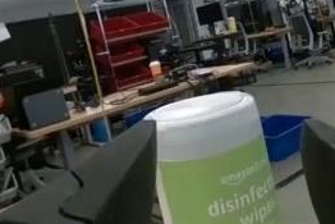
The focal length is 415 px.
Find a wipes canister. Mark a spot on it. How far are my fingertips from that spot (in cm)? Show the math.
Where the fingertips would meet: at (228, 135), depth: about 10.9 cm
Wipes canister: at (219, 197), depth: about 33.1 cm
Ahead = object depth - fingertip depth = 33.1 - 10.9 = 22.2 cm
Right of the fingertips: about 1.4 cm
Down from the fingertips: about 8.8 cm
Distance = sqrt(ahead^2 + right^2 + down^2) = sqrt(22.2^2 + 1.4^2 + 8.8^2) = 23.9 cm
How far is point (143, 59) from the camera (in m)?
4.999
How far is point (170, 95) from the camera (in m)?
2.742
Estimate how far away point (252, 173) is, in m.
0.338
